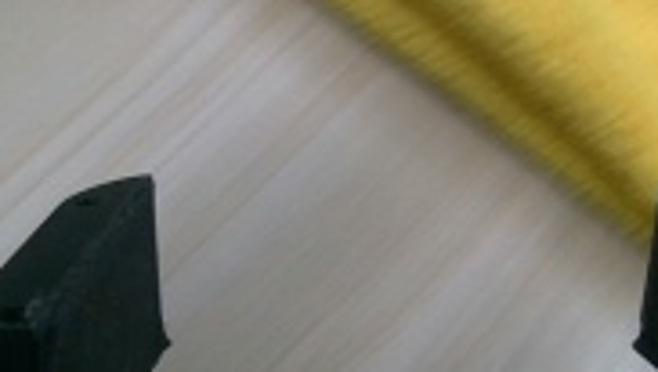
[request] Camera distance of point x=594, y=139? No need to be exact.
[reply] approximately 16 cm
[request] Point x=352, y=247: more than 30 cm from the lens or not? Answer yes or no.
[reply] no
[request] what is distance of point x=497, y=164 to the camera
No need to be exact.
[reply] approximately 16 cm
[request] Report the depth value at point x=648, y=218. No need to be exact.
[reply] approximately 15 cm
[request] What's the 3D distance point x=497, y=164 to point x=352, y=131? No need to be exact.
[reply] approximately 3 cm
